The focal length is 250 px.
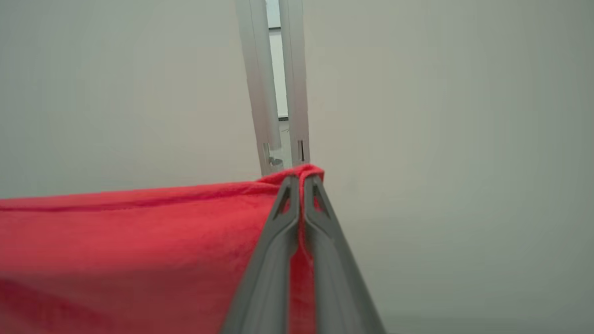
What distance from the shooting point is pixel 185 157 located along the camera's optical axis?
415 millimetres

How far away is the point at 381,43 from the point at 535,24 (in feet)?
0.621

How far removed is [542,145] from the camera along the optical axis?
0.361 metres

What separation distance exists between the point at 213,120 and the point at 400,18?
298mm

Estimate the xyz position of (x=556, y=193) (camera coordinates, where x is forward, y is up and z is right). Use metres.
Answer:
(0.392, -0.043, 0.424)

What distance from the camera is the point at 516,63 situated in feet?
1.040

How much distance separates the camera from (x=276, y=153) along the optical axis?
40.5 centimetres

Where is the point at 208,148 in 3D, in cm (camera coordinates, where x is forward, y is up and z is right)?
(40.6, 3.0, -14.6)

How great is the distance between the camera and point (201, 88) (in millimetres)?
362

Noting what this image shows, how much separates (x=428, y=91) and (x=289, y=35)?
0.208 m

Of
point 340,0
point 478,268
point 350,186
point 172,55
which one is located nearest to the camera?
point 340,0

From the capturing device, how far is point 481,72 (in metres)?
0.326

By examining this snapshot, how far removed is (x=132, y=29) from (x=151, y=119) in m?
0.132

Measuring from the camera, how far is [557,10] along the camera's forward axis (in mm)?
281

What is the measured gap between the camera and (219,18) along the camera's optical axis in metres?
0.322

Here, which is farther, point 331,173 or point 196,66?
point 331,173

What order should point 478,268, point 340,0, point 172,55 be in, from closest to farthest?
point 340,0, point 172,55, point 478,268

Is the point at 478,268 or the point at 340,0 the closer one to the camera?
the point at 340,0

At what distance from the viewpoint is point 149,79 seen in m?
0.361

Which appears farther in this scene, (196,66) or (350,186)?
(350,186)

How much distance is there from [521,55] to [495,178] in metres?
0.185

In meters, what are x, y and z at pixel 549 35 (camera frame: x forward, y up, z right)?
(0.296, 0.167, 0.321)

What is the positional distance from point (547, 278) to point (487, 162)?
1.043 feet
